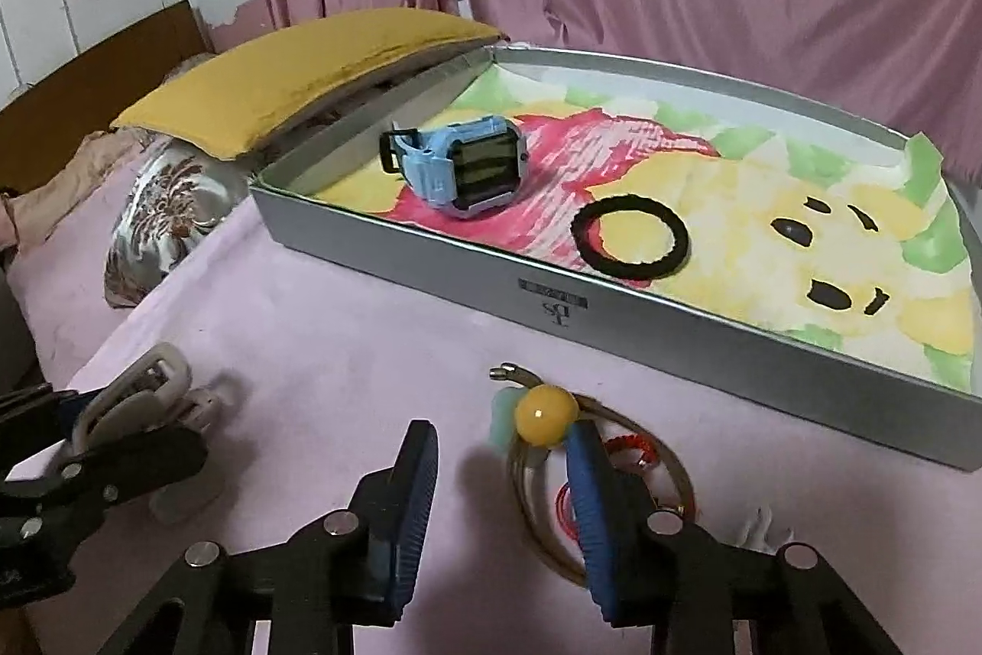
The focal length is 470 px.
[request] Which direction, right or left, gets the blue watch over to the gray tray located at (889, 408)?
[reply] Right
[request] In this photo, with respect to the yellow bead, does the gray tray located at (889, 408) appear left or right?
[reply] Right
[request] To end up at the blue watch, does the gray tray located at (889, 408) have to move farther from the camera or closer to it?
[reply] Farther
[request] To bring the blue watch over to the yellow bead, does the robot need to move it down or up in the image?
[reply] Down
[request] Does the blue watch come in narrower than 10 cm? Reply YES or NO.
[reply] YES
[request] The blue watch is fixed. To meet it, should the yellow bead go farther from the camera or closer to the camera? Reply with one of those two words.
[reply] Farther
[request] Ignoring left and right, is the blue watch up or down from the gray tray located at (889, 408) in the picture?
[reply] Up
